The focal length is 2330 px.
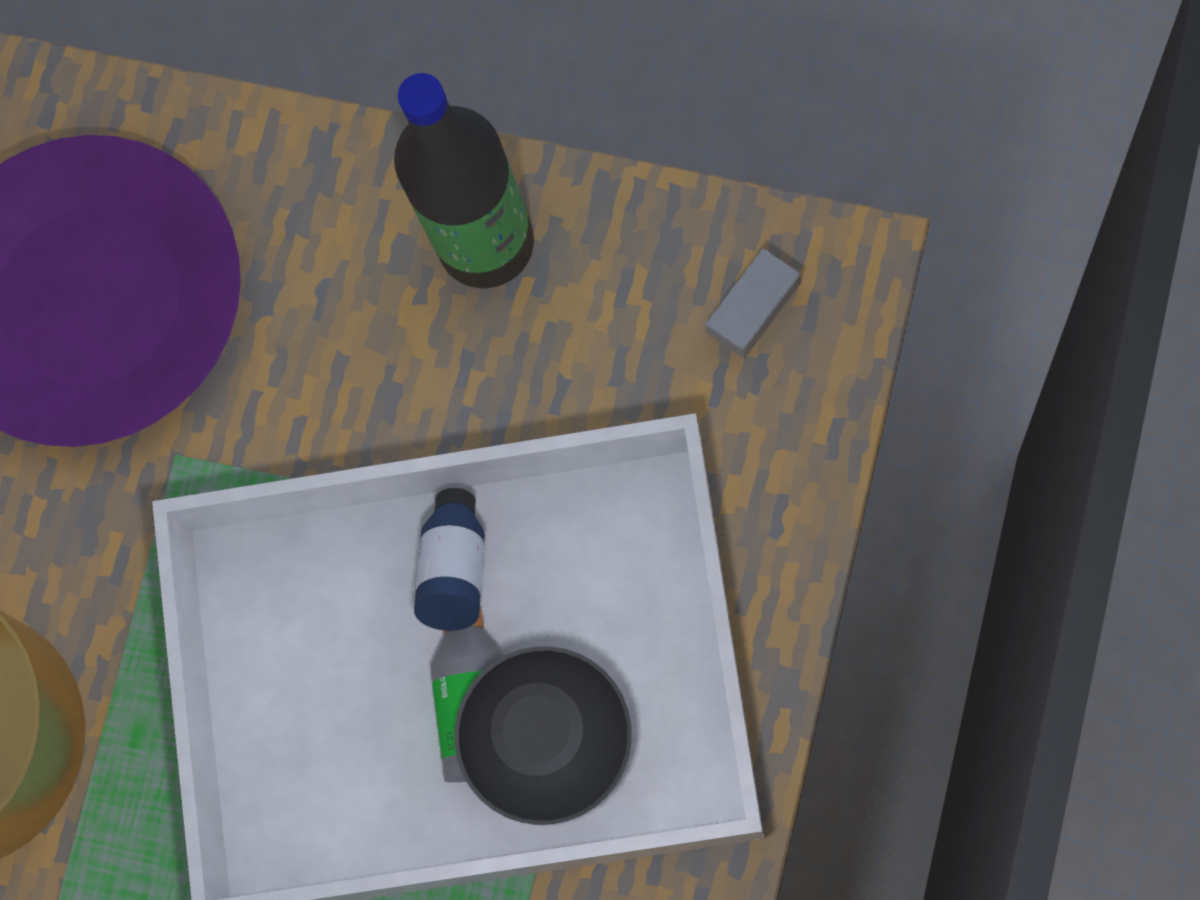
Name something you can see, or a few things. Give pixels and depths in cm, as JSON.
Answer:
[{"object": "bottle", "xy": [461, 187], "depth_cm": 159.6}]

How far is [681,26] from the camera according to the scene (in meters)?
2.609

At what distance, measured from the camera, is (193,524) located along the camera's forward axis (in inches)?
68.53

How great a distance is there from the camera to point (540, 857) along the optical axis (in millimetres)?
1610

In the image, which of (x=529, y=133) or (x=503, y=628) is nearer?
(x=503, y=628)

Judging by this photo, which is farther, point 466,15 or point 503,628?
point 466,15

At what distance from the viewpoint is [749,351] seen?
175.7cm

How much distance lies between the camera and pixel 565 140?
2.590 m

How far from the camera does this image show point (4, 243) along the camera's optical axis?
1.828 metres

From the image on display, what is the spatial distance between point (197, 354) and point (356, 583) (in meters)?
0.218

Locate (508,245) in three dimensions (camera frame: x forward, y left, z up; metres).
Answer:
(1.725, 0.068, 0.151)

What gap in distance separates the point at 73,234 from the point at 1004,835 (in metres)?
0.918

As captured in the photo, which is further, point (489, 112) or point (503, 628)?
point (489, 112)

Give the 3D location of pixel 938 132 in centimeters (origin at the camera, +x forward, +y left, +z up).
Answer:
(255.3, -37.1, 34.8)

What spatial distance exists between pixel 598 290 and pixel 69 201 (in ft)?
1.395

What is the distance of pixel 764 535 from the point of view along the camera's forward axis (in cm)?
172.6

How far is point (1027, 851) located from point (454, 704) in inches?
22.96

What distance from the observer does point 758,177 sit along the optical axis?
2560mm
